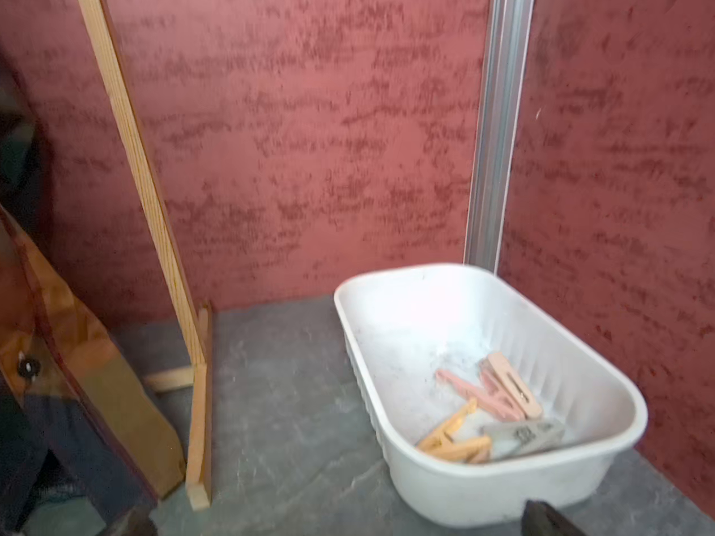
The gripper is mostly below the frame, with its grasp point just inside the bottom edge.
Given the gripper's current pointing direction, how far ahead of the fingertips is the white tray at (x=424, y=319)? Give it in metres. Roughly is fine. 0.32 metres
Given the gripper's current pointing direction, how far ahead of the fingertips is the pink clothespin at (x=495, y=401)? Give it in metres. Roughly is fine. 0.18 metres
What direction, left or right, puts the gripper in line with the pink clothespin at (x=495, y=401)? right
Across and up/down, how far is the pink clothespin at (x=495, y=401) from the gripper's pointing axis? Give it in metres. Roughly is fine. right 0.13 metres, down 0.11 metres
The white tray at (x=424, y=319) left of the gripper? no
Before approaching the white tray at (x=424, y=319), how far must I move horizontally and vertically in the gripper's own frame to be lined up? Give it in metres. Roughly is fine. right 0.10 metres, down 0.11 metres
